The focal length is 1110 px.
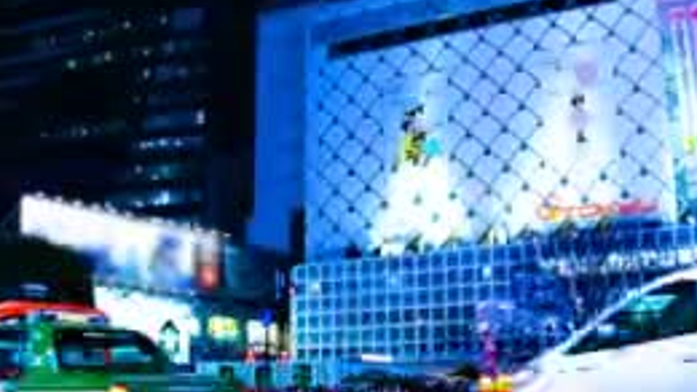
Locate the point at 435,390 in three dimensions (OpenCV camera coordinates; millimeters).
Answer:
(2627, 5871, 34324)

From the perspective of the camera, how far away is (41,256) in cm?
4609

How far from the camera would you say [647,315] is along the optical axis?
10287mm

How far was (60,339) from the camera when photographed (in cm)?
1060

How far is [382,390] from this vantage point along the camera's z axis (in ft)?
113

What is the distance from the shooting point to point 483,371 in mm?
35564

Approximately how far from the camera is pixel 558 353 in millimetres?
10836

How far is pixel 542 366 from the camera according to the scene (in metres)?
10.9

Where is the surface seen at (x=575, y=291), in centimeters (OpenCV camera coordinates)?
(1401, 583, 6987)

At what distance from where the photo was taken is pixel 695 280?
399 inches

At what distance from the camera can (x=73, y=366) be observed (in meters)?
10.4

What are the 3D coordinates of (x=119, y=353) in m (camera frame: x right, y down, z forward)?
(-2.23, 1.51, 10.84)
